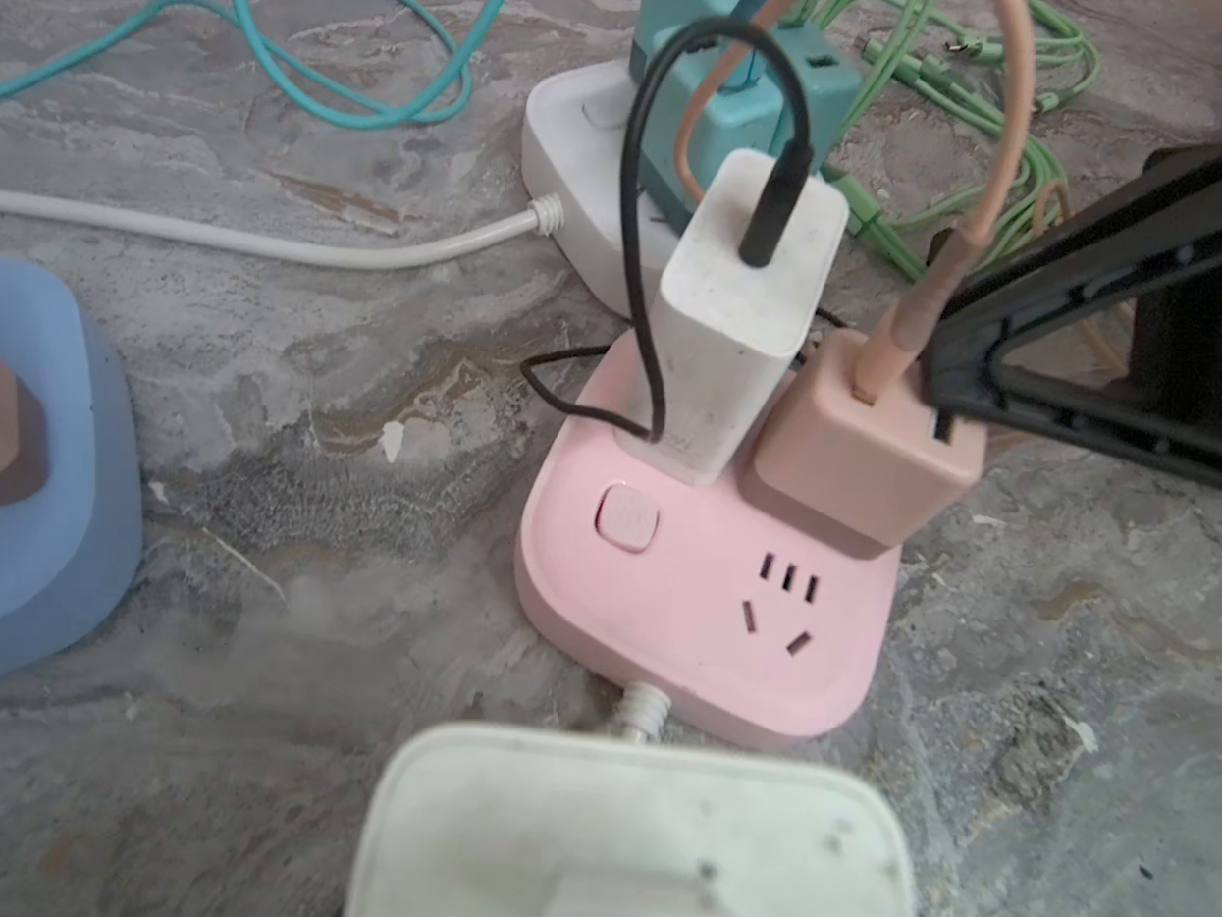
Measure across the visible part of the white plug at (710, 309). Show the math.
Physical size: about 3.0 cm
Edges: (660, 284), (796, 353)
Apparent size = sqrt((796 - 660)^2 + (353 - 284)^2) = 153 px
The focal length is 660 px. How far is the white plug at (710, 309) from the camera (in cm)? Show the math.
Distance = focal length * physical size / apparent size = 660 * 3.0 / 153 = 12.9 cm
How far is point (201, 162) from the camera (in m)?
0.24
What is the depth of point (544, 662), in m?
0.18
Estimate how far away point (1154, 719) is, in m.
0.21
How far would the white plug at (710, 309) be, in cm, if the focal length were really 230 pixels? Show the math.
Distance = focal length * physical size / apparent size = 230 * 3.0 / 153 = 4.5 cm
